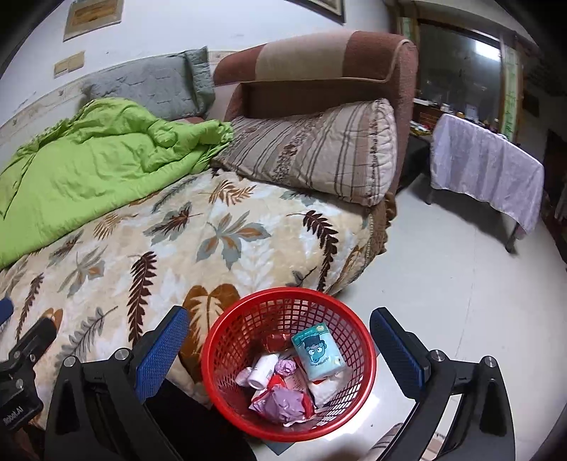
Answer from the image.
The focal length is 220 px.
<question>For this image, determine the depth of the teal tissue pack at (x=318, y=350). (in millimetres)</question>
<answer>267</answer>
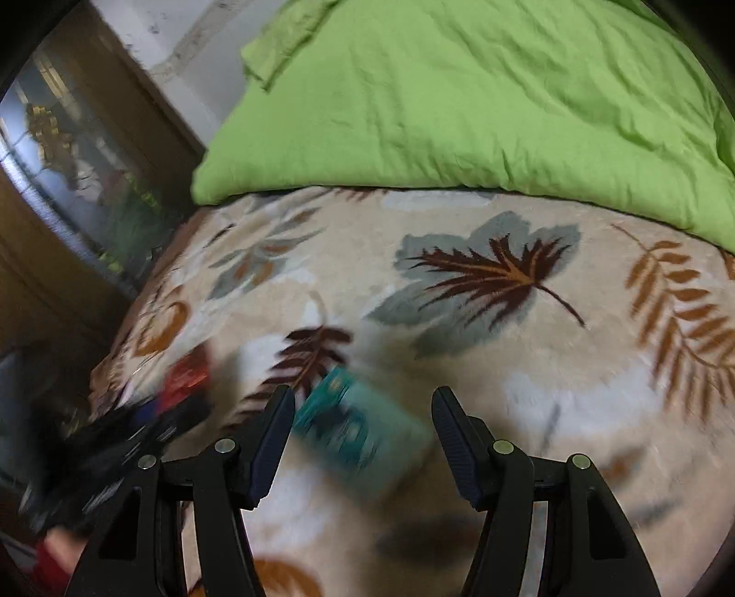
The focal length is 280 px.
<question>For this image, determine the depth of the spot at (x=282, y=273). (in millimetres)</question>
<answer>266</answer>
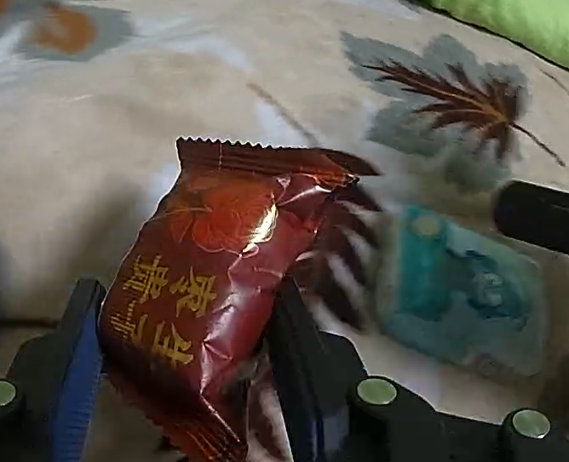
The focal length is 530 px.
<question>For this image, determine the depth of the spot at (x=419, y=191). (in millimetres)</question>
<answer>240</answer>
